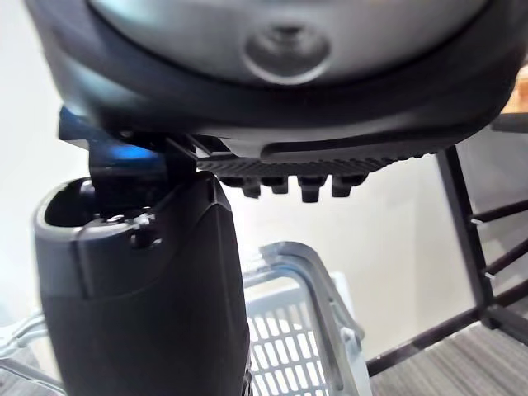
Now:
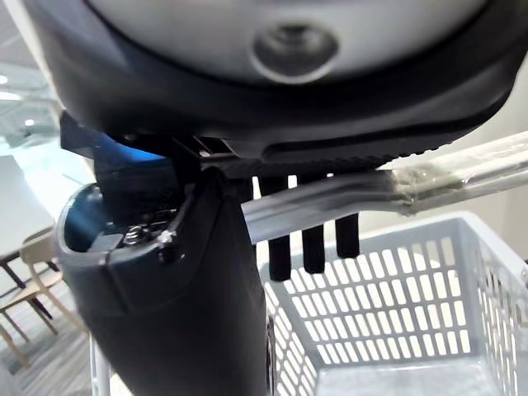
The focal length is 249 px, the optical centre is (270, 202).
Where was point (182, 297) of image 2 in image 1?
on the gripper
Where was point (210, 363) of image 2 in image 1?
on the gripper
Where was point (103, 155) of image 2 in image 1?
on the gripper
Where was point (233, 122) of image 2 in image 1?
on the gripper
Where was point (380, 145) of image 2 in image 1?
on the gripper
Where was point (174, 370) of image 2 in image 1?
on the gripper
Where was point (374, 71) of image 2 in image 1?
on the gripper
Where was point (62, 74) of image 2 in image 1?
on the gripper
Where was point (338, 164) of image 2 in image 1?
on the gripper
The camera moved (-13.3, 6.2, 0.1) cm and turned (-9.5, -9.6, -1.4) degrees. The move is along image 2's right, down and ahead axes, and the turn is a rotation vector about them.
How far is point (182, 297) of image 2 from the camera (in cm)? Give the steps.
Match in image 1: it moves with the camera, so can't triangulate
Depth ~ 5.2 cm
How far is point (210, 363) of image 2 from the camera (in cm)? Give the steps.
Match in image 1: it moves with the camera, so can't triangulate
Depth ~ 6.1 cm
